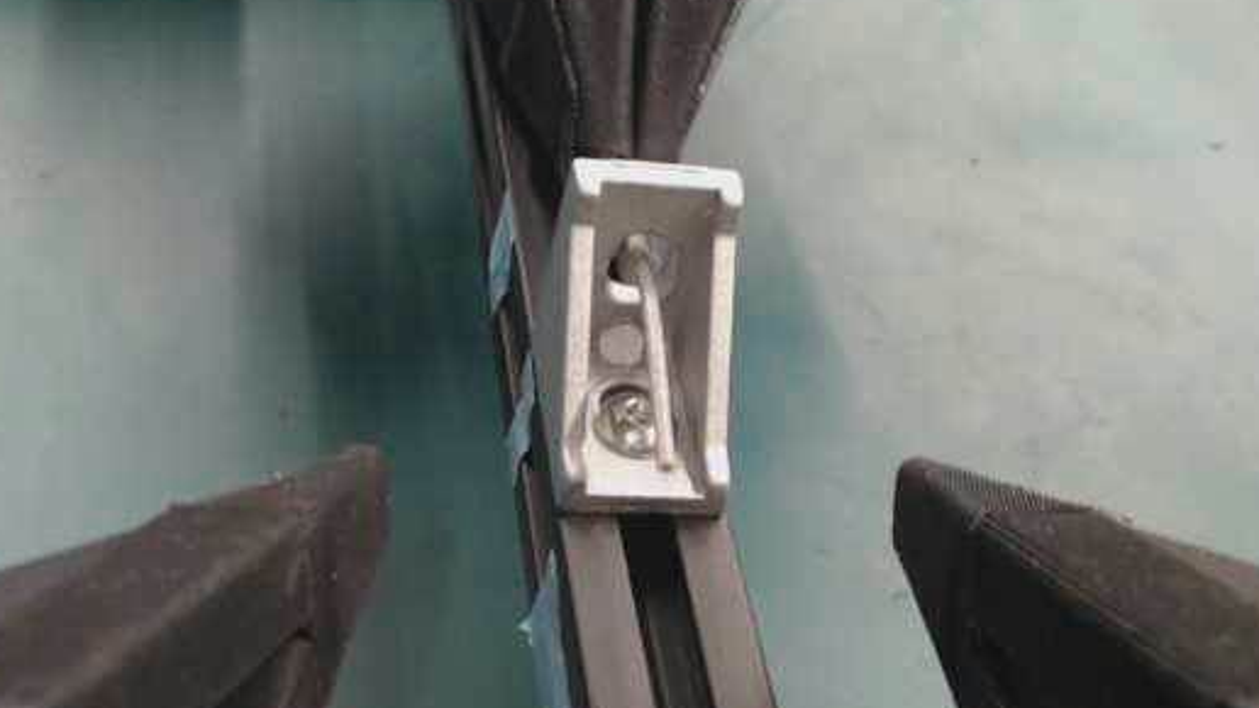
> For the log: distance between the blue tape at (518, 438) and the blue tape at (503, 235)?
1.2 inches.
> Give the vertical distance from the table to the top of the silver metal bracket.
2.4 inches.
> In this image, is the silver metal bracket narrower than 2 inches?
Yep.
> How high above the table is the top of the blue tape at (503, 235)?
1.3 inches.
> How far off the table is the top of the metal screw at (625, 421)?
1.5 inches.
